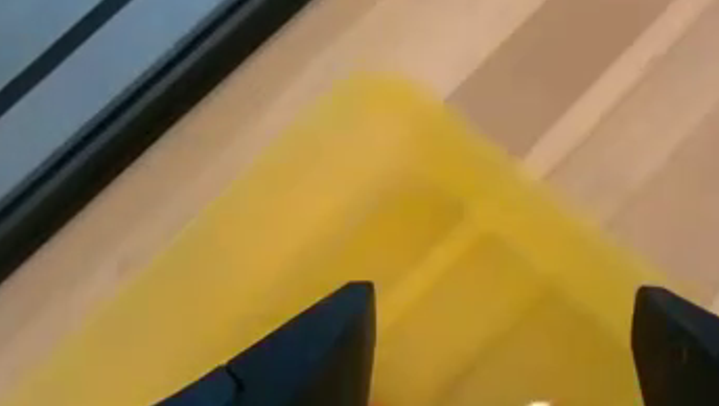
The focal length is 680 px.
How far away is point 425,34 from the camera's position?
322 millimetres

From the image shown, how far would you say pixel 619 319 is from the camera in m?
0.24

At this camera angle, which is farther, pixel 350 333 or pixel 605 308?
pixel 605 308

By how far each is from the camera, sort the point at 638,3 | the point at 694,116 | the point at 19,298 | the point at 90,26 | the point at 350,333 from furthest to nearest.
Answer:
the point at 90,26 → the point at 19,298 → the point at 638,3 → the point at 694,116 → the point at 350,333

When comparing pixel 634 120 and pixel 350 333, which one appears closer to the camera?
pixel 350 333

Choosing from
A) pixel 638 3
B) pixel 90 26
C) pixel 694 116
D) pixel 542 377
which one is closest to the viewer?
pixel 542 377

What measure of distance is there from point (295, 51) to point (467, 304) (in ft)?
0.52

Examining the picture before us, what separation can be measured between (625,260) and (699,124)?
0.07m

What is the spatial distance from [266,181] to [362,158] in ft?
0.14

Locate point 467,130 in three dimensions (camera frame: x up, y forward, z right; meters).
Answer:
(0.031, 0.292, 0.048)

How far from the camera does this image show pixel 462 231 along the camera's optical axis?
0.27m

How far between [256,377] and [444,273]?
7.93 inches

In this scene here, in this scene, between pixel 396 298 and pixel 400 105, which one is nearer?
pixel 400 105

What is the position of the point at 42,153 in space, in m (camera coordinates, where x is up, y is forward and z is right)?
(0.110, 1.583, -0.692)

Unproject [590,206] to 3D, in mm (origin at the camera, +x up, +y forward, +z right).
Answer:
(-1, 261, 92)

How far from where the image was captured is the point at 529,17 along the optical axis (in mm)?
307

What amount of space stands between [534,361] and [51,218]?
0.768ft

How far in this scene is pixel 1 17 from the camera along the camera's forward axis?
1.83m

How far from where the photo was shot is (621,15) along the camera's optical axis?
29.2 cm

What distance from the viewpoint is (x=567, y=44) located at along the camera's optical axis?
295mm

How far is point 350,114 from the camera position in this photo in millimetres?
249

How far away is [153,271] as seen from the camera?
0.24 metres

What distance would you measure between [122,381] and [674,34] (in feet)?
0.87
